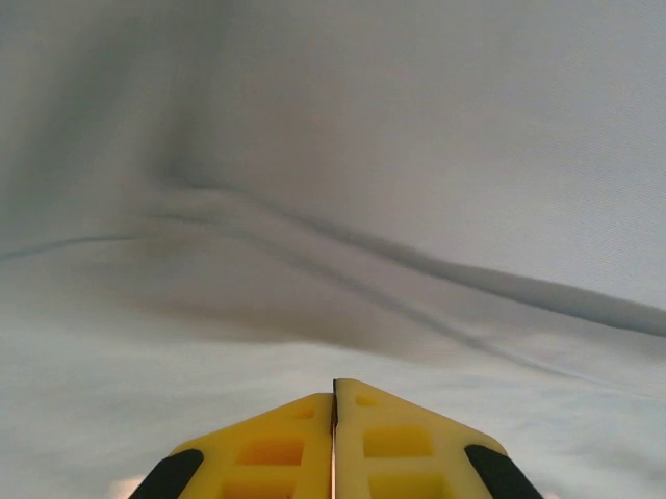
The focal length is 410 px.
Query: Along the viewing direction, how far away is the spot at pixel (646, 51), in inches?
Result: 3.7 in.
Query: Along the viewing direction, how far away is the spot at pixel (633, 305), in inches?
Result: 5.2 in.
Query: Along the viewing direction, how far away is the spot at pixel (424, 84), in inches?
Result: 3.5 in.
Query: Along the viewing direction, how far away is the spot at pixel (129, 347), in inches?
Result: 4.2 in.
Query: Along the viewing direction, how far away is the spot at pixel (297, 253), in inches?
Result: 4.0 in.
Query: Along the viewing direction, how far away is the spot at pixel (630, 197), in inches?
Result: 4.4 in.
